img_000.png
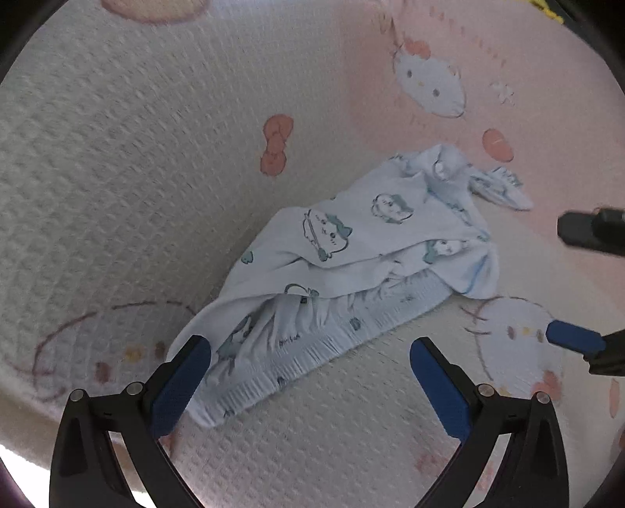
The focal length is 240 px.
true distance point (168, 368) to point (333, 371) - 0.121 metres
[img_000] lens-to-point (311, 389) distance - 0.157 metres
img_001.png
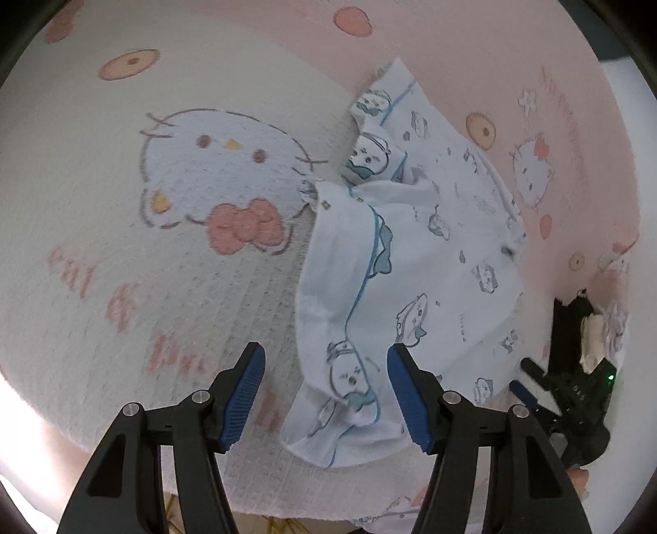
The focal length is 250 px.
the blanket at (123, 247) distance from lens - 0.104 metres
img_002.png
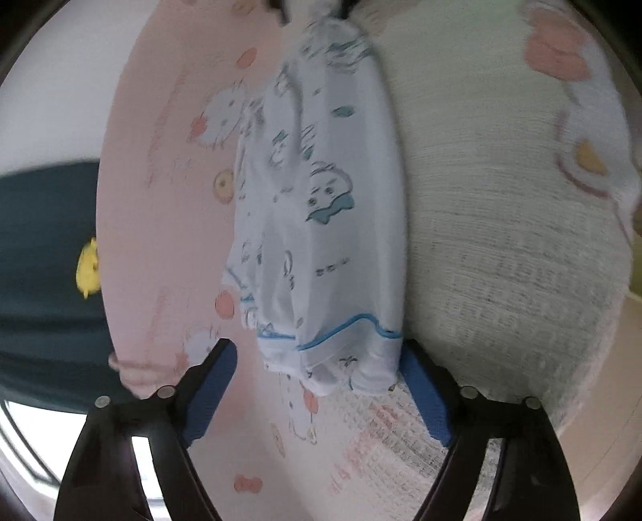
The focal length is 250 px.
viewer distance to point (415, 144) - 0.097 metres
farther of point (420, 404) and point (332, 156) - point (332, 156)
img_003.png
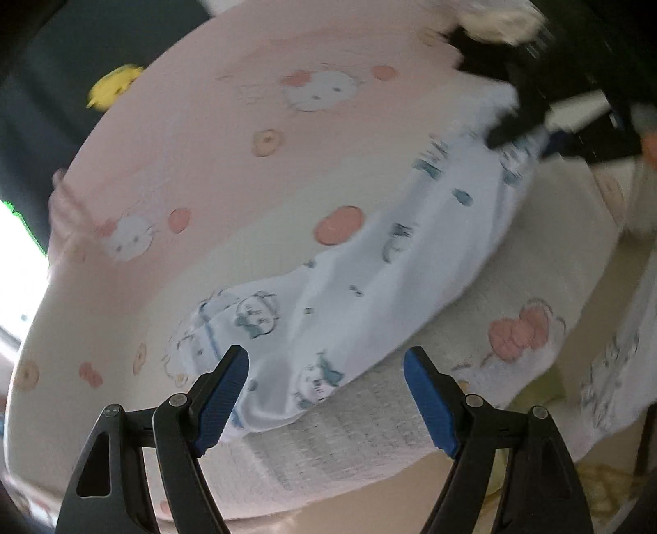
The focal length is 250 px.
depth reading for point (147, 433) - 0.054 metres
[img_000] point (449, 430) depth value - 0.062 metres
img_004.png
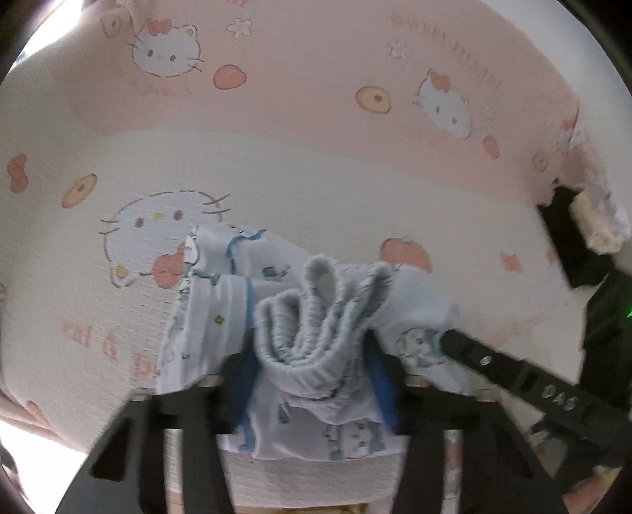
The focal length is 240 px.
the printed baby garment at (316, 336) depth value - 0.102 metres
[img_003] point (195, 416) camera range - 0.062 metres
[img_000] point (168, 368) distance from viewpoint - 0.076 metres
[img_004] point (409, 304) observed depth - 0.132 metres
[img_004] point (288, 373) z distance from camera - 0.096 metres
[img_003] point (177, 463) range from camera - 0.041 metres
